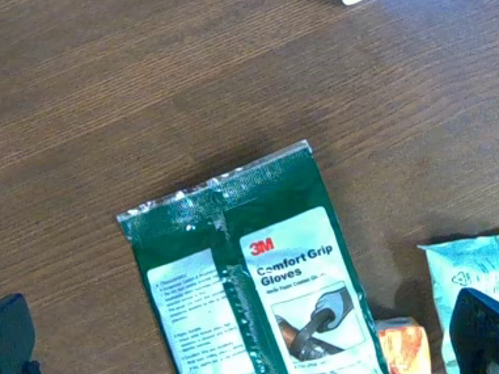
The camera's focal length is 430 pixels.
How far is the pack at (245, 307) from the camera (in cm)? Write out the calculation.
Actual size ≈ 13.3 cm
Edges: (165, 338), (354, 267)
Size in pixels = √((354 - 165)² + (338 - 267)²) = 202 px
Depth = focal length × actual size / size in pixels = 430 × 13.3 / 202 = 28.3 cm
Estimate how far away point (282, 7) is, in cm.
32.9
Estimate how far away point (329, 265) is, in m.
0.268
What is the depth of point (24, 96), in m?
0.319
